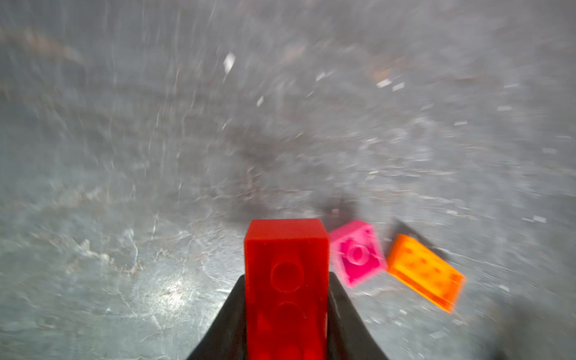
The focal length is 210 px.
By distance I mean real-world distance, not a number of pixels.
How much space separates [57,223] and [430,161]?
0.916 ft

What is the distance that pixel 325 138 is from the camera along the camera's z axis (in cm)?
16.3

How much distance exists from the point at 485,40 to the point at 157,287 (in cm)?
34.6

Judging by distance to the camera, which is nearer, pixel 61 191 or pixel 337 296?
pixel 337 296

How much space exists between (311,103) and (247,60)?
57 mm

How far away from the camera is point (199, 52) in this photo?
14.5 cm

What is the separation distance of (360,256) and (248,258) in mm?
103

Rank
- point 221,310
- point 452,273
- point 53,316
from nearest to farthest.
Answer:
point 221,310 < point 53,316 < point 452,273

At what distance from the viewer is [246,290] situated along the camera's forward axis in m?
0.072

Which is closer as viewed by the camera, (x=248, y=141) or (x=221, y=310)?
(x=221, y=310)

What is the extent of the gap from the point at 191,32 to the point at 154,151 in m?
0.084

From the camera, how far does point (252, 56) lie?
152 mm

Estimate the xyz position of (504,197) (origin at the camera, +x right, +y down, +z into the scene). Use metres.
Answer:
(0.209, 0.016, 0.199)

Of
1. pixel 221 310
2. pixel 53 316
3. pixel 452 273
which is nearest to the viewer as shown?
pixel 221 310

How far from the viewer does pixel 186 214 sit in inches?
5.64

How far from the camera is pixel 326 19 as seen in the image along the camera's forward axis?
0.163 m

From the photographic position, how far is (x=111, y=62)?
134 mm

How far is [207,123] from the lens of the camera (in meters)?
0.146

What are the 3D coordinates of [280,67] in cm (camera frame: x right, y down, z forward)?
(-0.6, -8.2, 15.6)

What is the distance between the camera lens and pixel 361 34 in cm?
16.9

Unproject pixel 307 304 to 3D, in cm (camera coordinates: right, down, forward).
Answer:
(0.7, 4.1, 7.3)

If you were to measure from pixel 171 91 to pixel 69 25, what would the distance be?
7.2 centimetres

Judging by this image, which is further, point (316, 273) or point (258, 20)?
point (258, 20)
